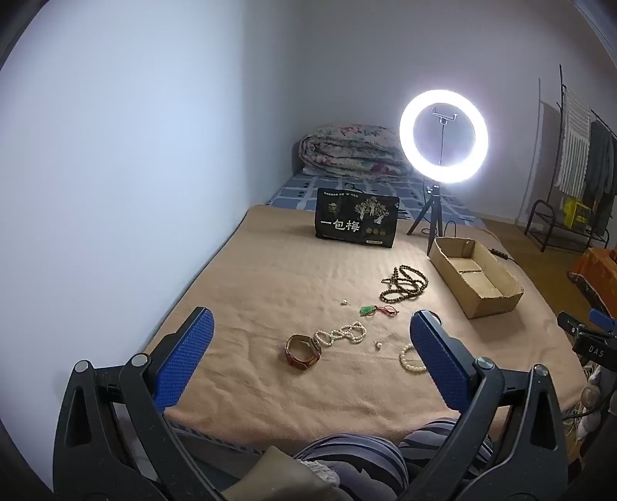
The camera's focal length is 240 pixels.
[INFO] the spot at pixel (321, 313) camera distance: 0.452m.
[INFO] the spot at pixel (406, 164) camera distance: 1.314m.
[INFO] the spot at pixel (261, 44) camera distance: 0.662m.
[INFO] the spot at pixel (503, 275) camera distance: 0.466m.
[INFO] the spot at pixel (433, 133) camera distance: 0.546m.
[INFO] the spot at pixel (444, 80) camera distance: 1.311m.
